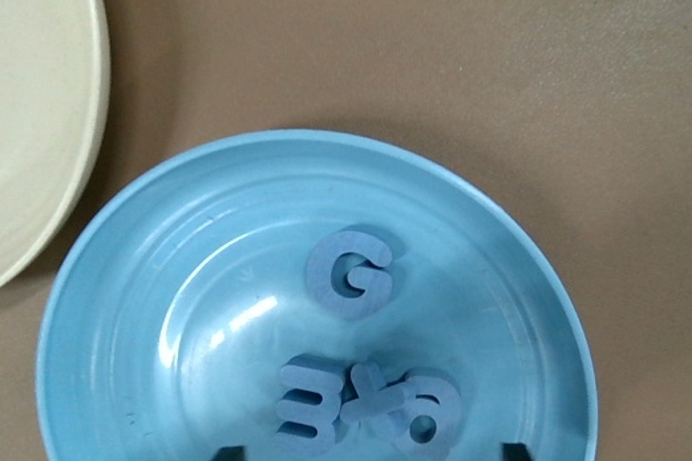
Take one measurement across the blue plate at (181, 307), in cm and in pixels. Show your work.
Real size ≈ 19.0 cm
Edges: (37, 358), (590, 361)
Apparent size = √((590 − 37)² + (361 − 358)²) = 553 px
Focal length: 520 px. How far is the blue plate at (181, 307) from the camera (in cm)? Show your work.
Depth = focal length × real size / apparent size = 520 × 19.0 / 553 = 17.9 cm
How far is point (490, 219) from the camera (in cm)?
16.7
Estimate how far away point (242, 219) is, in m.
0.18
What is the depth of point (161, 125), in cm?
18.9
